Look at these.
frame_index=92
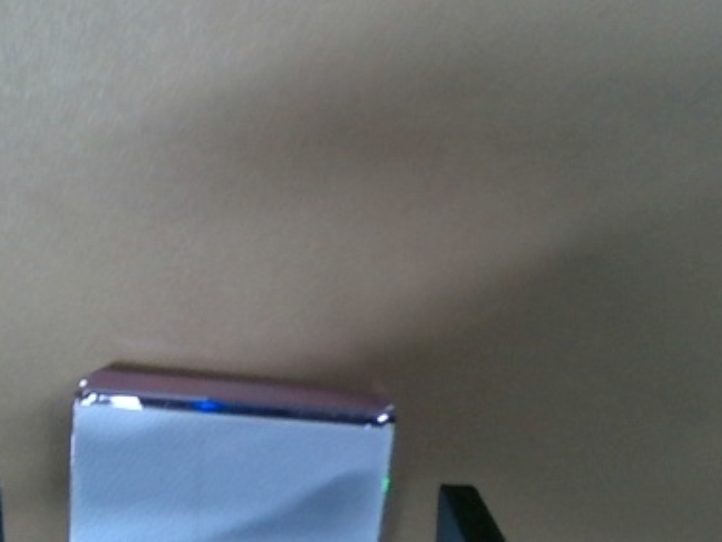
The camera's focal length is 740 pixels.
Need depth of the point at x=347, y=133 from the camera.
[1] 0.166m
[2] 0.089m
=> [1]
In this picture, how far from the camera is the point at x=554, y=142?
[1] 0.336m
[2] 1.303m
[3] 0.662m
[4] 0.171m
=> [4]
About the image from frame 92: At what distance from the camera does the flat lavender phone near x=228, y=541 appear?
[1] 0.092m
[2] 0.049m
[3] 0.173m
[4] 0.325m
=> [3]
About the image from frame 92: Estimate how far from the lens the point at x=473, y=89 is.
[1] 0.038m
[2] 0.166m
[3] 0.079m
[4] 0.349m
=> [2]
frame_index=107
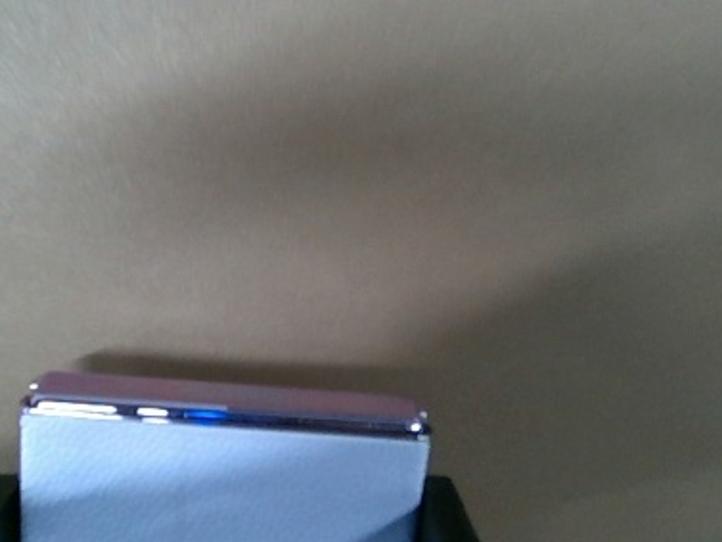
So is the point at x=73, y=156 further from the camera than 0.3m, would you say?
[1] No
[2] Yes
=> [1]
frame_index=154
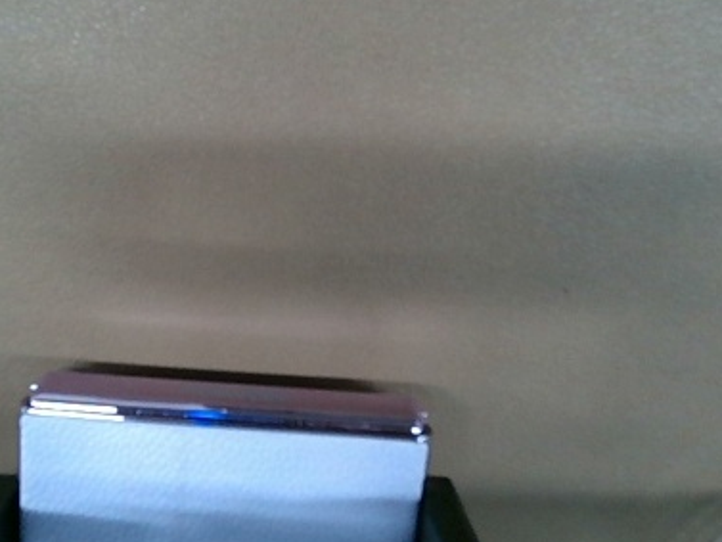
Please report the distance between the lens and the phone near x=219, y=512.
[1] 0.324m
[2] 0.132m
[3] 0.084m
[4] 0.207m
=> [2]
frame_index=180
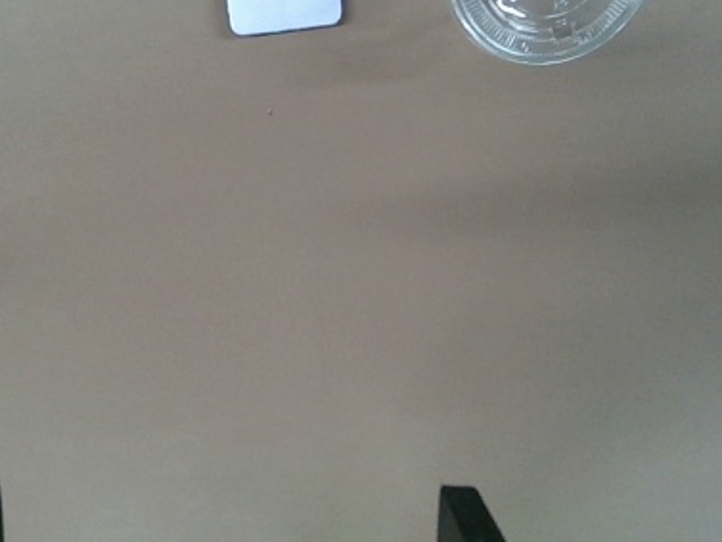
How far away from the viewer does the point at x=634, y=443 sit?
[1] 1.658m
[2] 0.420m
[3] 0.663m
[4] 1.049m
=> [3]
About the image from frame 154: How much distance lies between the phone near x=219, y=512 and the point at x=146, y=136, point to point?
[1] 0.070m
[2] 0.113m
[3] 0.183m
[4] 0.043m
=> [1]
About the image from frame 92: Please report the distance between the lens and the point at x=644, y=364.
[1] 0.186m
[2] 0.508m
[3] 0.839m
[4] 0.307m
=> [1]
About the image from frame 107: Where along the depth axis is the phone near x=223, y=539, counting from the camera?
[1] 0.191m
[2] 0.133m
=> [2]
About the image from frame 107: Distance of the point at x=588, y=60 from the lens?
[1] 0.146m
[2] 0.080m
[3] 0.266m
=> [1]
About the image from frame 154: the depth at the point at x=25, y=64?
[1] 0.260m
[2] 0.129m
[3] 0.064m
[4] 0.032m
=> [2]
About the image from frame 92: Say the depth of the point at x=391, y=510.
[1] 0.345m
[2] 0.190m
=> [2]
